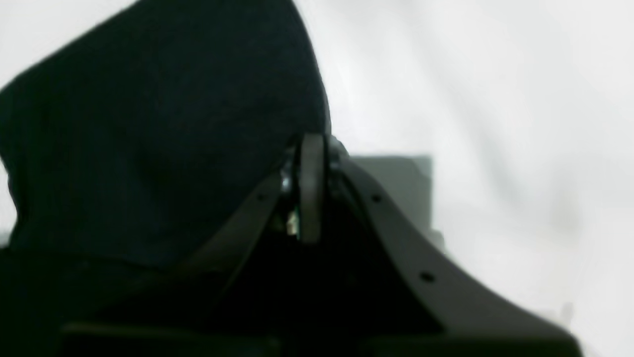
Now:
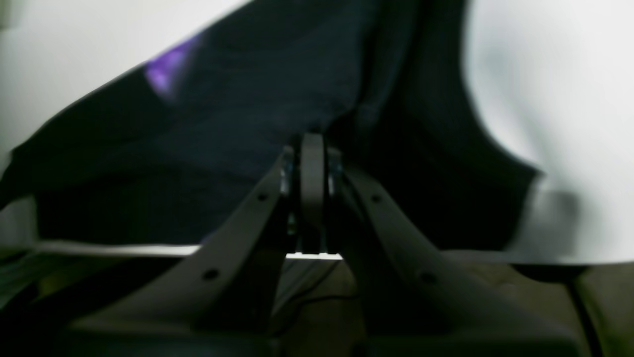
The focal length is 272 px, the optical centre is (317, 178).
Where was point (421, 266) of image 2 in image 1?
on the gripper
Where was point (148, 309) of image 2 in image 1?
on the gripper
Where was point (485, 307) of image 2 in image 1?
on the gripper
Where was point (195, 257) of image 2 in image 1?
on the gripper
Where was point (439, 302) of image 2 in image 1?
on the gripper
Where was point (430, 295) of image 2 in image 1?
on the gripper
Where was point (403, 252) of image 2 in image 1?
on the gripper
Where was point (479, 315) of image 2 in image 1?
on the gripper
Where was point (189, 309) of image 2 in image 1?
on the gripper
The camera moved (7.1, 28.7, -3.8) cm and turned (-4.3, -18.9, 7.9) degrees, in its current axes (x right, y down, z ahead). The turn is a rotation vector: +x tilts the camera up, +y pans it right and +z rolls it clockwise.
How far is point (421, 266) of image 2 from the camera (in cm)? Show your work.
In image 1: it moves with the camera, so can't triangulate
Estimated depth ~ 6.1 cm
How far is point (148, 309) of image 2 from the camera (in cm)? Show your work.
In image 1: it moves with the camera, so can't triangulate
Estimated depth ~ 4.9 cm
